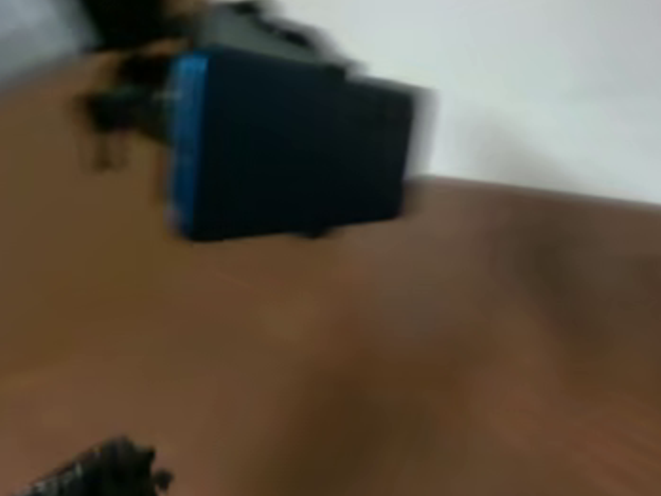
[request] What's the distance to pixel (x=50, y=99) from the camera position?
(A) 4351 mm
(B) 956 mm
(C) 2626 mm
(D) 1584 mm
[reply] B
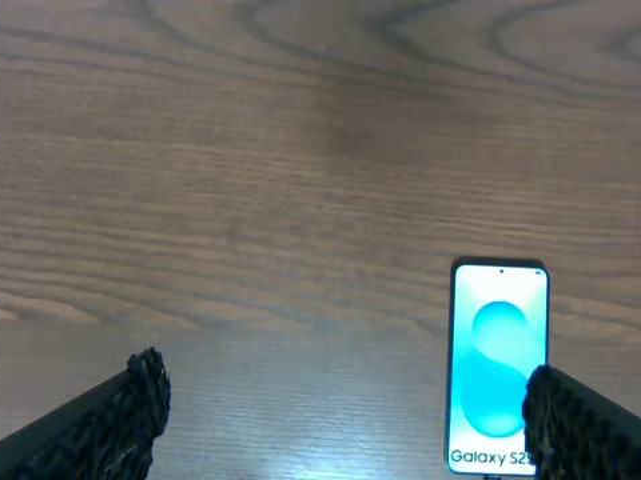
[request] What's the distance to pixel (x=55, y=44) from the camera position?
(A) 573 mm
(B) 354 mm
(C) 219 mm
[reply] B
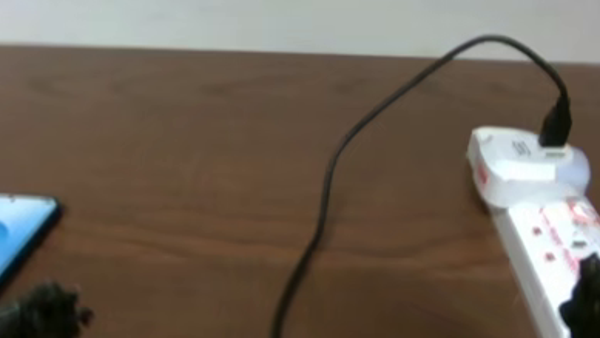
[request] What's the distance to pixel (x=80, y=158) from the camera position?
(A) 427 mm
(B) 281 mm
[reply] A
